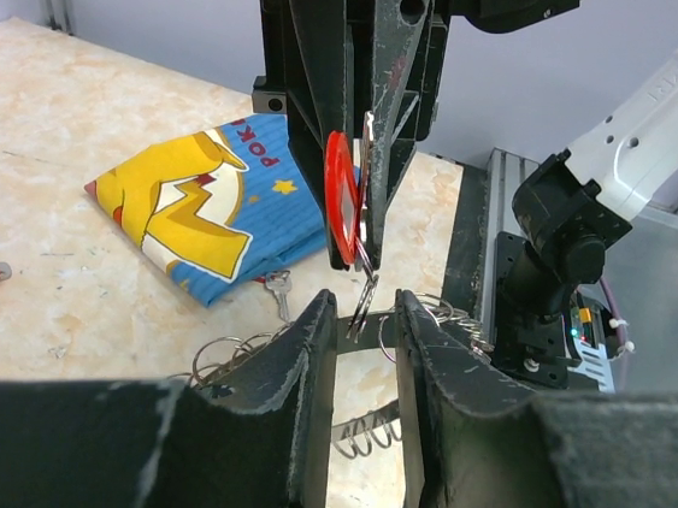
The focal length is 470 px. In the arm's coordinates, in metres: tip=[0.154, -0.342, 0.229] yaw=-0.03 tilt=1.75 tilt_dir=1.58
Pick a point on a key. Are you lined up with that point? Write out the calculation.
Key: at (278, 279)
Where the gripper would land if it went straight down: (366, 301)
Offset right in the image ~ -0.046 m
Offset up in the image ~ 0.203 m
Image right, in the arm's axes = (cos(yaw), sin(yaw)) = (cos(-0.03), sin(-0.03)) = (1.000, -0.030)
Image up, in the arm's axes = (-sin(yaw), cos(yaw)) = (0.030, 1.000)
Move = offset right * image right + offset up * image up = -0.046 * (1.000, -0.030) + 0.203 * (0.030, 1.000) = (-0.040, 0.204) m
Goal = tip + move = (0.154, -0.342) + (-0.040, 0.204) = (0.114, -0.138) m
Length of the move = sqrt((-0.040)**2 + 0.204**2) = 0.208 m
Lined up (within 0.02 m)? 0.208 >= 0.02, so no
